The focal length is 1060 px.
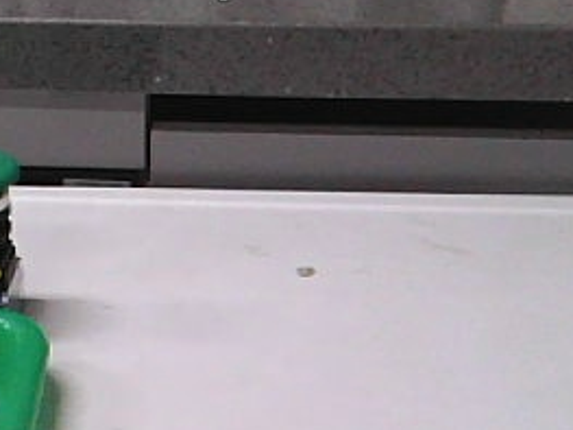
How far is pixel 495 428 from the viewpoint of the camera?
1.390 feet

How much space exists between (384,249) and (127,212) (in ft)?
0.457

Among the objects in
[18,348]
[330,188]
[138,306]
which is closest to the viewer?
[18,348]

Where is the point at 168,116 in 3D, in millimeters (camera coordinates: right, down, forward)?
(-66, -55, 599)

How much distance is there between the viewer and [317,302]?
501 mm

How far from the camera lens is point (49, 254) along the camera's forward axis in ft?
1.741

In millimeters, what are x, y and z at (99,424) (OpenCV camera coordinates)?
(-73, 82, 410)

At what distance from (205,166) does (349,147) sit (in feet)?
0.266

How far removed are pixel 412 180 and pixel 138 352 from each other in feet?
0.734

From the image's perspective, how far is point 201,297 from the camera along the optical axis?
498 millimetres

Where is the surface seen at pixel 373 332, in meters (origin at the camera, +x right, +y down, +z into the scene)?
(0.038, 0.052, 0.480)

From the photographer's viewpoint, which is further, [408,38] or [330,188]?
[330,188]

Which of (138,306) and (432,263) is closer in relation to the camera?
(138,306)

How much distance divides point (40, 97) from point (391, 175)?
20.2 centimetres

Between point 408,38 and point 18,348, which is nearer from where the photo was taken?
point 18,348

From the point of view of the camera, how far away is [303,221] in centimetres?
57.3

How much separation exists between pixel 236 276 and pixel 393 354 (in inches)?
3.63

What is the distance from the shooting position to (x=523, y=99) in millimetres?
583

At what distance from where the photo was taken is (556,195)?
613 mm

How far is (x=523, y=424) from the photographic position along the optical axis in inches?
16.83

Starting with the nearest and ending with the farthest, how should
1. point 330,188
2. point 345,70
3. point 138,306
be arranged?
point 138,306 → point 345,70 → point 330,188

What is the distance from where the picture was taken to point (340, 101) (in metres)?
0.599
